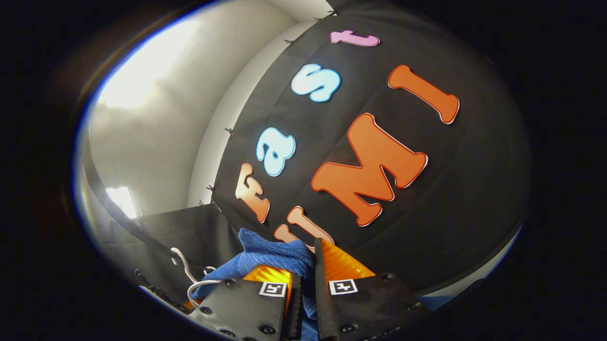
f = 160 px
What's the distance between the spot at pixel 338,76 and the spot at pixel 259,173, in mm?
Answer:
676
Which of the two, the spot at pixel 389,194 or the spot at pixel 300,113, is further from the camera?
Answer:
spot at pixel 300,113
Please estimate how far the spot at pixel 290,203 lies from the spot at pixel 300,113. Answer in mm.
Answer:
478
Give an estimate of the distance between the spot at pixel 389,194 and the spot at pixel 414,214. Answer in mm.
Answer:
147
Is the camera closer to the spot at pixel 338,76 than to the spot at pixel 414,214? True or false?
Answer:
False
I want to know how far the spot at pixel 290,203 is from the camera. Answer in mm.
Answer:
687
